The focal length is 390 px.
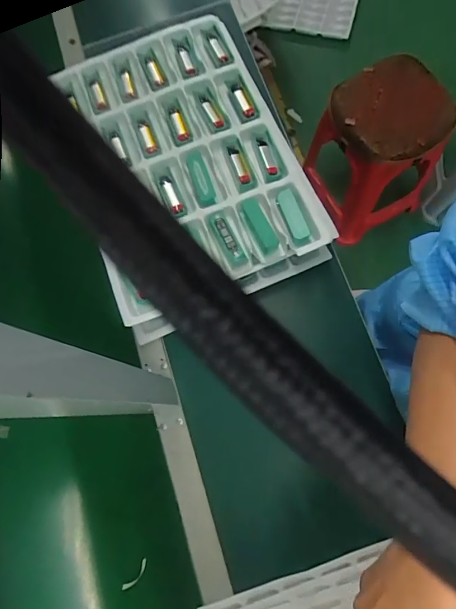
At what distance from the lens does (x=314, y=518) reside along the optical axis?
606mm

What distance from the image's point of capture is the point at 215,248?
550 mm

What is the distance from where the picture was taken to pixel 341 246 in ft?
4.248

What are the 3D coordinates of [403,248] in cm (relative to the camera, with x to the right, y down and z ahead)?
(58.9, -18.6, 130.6)

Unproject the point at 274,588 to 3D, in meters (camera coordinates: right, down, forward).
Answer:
(0.059, 0.356, 0.490)

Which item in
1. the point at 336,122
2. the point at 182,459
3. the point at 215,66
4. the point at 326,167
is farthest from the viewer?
the point at 326,167

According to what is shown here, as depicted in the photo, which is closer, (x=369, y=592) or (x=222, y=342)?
(x=369, y=592)

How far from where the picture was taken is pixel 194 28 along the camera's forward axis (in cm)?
65.0

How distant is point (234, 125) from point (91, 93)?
247mm

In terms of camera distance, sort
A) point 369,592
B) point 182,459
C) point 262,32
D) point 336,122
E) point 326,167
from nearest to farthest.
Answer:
point 369,592
point 182,459
point 336,122
point 326,167
point 262,32

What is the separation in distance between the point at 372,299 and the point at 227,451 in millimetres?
388

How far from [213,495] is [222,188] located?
0.477 meters

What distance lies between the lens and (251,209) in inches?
21.96

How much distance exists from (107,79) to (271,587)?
0.782m

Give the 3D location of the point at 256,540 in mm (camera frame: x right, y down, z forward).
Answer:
(44, 366, 605)

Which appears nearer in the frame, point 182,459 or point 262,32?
point 182,459

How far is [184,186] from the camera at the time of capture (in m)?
0.576

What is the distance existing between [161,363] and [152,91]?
0.432 meters

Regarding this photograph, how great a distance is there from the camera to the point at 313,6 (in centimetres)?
156.3

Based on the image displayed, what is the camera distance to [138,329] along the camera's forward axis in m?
0.580

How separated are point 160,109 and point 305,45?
116.5 cm

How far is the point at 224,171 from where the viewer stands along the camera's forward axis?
1.903 ft

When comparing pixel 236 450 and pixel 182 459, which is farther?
pixel 236 450
